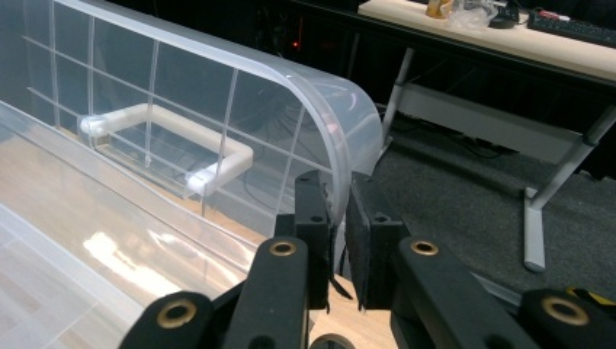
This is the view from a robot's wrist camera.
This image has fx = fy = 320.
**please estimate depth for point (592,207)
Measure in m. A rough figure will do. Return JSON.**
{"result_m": 1.5}

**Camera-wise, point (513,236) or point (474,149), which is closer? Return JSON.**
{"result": "point (513,236)"}

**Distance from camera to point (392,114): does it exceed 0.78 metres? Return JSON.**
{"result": true}

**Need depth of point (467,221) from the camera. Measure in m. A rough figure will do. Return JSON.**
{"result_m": 1.3}

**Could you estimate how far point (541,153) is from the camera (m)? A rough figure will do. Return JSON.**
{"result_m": 1.3}

